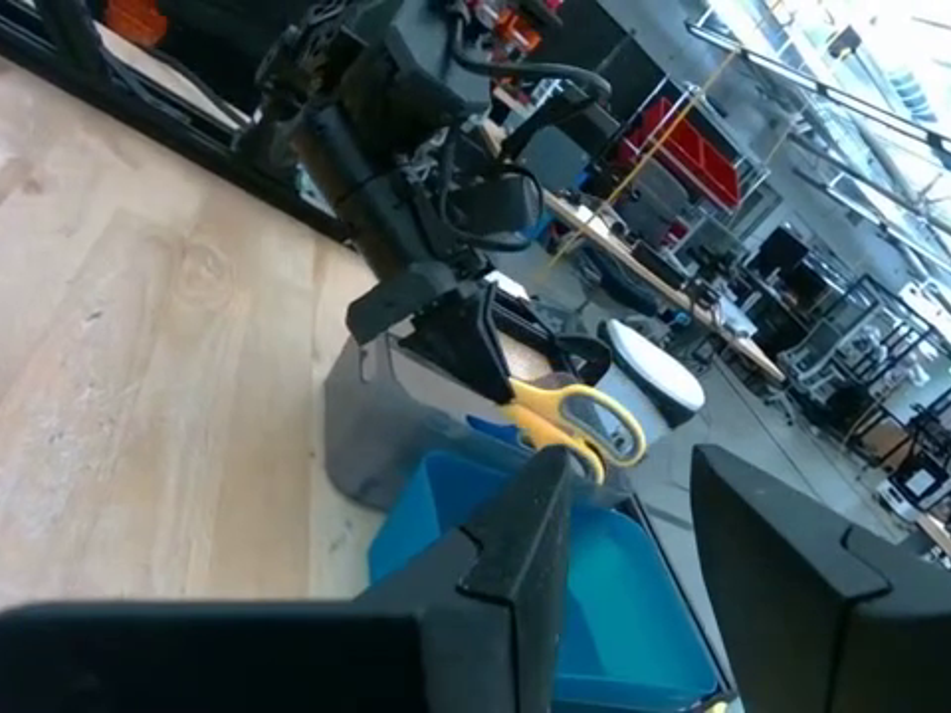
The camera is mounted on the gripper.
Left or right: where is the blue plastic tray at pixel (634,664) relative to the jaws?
Right.

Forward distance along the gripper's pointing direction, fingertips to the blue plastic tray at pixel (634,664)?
0.210 m.

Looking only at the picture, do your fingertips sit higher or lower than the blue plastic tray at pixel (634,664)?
Higher.

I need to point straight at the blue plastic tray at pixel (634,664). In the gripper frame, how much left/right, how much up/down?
Right 0.032 m / down 0.261 m.

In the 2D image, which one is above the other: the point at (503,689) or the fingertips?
The fingertips.

